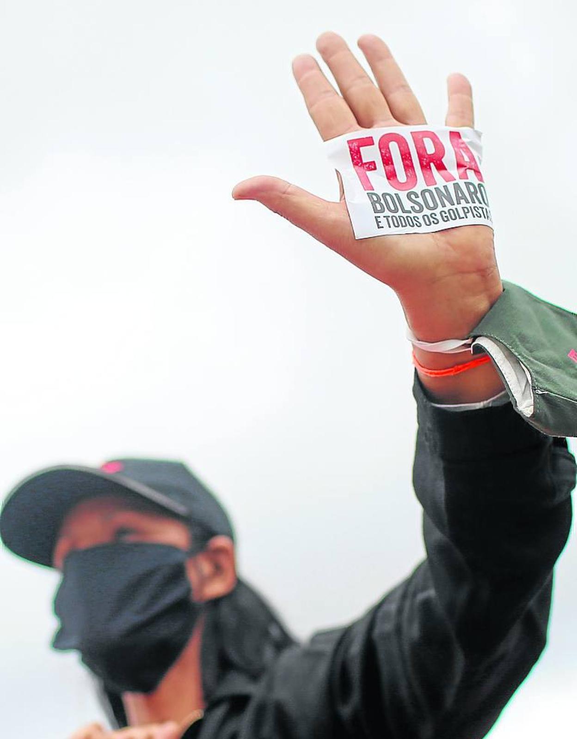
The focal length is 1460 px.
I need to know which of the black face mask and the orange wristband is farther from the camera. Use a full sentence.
Given the black face mask and the orange wristband, the farther one from the lens is the black face mask.

